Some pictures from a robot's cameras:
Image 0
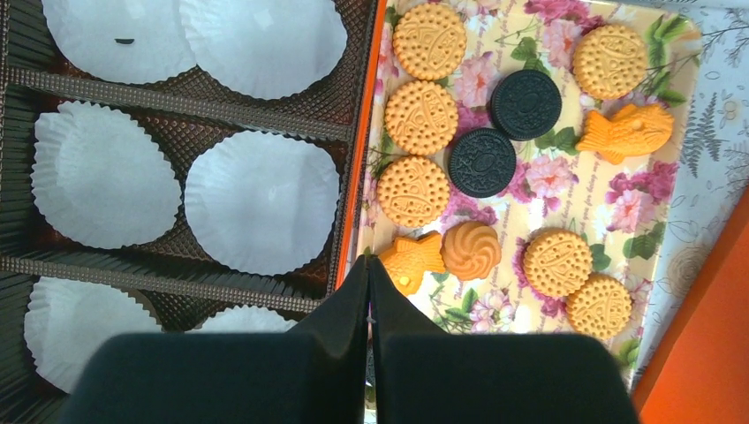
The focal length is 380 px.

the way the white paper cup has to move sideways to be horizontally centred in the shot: right.
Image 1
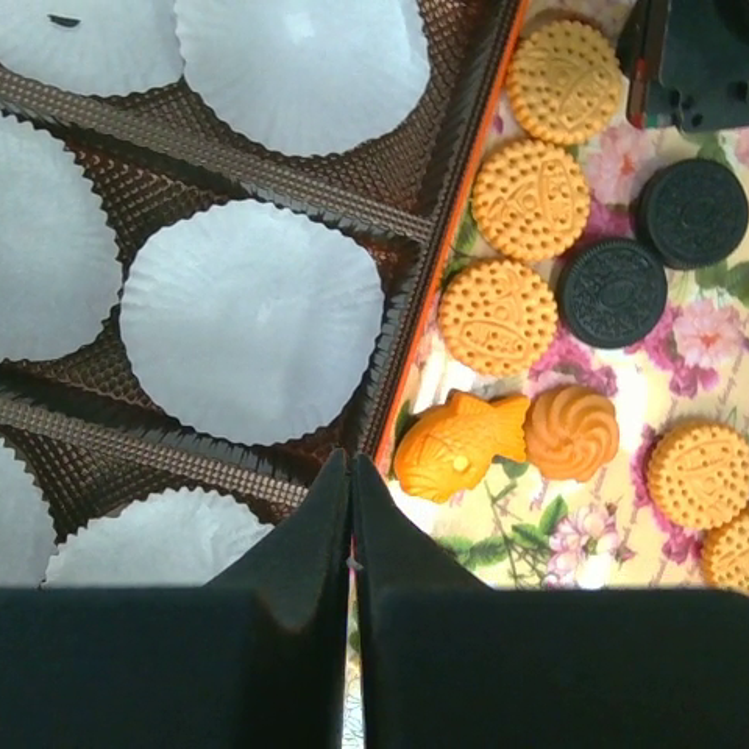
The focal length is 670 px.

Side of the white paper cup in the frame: left.
